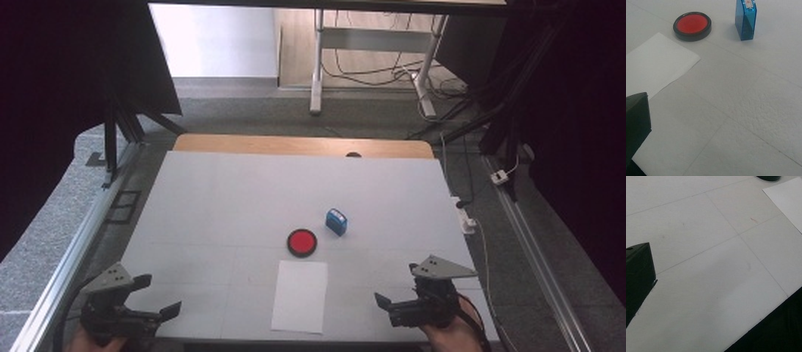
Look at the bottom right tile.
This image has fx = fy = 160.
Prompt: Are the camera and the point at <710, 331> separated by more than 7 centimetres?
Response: yes

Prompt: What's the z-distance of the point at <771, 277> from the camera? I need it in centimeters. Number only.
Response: 20.6

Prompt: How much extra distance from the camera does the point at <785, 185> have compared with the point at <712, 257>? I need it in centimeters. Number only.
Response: 9.7

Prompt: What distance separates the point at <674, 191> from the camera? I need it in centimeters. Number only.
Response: 24.3

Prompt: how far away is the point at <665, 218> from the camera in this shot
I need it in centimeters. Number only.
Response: 21.8

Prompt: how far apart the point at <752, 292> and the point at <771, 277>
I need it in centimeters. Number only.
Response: 3.6

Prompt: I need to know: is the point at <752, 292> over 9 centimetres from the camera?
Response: yes

